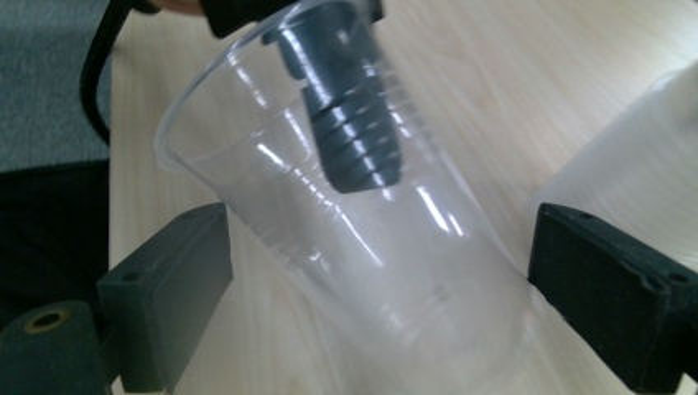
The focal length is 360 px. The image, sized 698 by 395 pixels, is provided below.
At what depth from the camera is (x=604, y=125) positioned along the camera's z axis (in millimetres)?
270

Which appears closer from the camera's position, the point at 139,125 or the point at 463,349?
the point at 463,349

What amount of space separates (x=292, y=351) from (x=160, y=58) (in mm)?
212

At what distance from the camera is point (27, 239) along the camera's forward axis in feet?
0.872

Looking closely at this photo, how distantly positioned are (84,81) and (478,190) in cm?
27.5

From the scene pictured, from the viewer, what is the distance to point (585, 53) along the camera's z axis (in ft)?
1.049

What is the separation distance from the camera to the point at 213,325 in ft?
0.523

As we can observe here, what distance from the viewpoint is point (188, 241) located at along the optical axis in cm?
7.6

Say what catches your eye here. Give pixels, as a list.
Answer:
- clear plastic cup [371, 239]

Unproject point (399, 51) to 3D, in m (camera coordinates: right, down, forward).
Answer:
(0.040, -0.115, 0.283)

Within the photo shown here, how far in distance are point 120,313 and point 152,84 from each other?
21.2cm

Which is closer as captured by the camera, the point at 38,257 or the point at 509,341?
the point at 509,341

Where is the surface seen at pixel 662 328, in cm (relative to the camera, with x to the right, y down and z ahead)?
(5.5, 2.3, 6.2)

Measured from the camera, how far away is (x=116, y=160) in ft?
0.649

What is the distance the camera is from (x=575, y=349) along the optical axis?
0.578 ft

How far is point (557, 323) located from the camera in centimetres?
18.2

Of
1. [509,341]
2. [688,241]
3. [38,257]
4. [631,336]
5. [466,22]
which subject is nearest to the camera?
[631,336]

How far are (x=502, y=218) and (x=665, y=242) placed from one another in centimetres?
7.6
